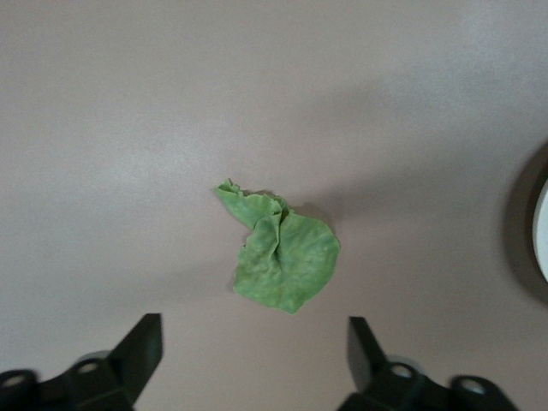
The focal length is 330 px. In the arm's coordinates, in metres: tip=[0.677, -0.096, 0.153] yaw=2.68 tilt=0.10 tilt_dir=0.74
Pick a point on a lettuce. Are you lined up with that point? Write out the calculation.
Lettuce: at (281, 258)
Spot straight below the gripper: (271, 247)
Error right in the picture ≈ 0.009 m
Error up in the picture ≈ -0.012 m
Picture right, in the arm's axes = (cos(yaw), sin(yaw)) = (cos(2.68), sin(2.68)) = (-0.895, 0.445)
Picture up, in the arm's axes = (-sin(yaw), cos(yaw)) = (-0.445, -0.895)
Move = error right × picture right + error up × picture up = 0.009 × (-0.895, 0.445) + (-0.012) × (-0.445, -0.895) = (-0.003, 0.015) m
Target = tip + move = (0.677, -0.096) + (-0.003, 0.015) = (0.674, -0.081) m
Distance to move = √((-0.003)² + 0.015²) = 0.015 m
Lined up (within 0.02 m)? 0.015 < 0.02, so yes
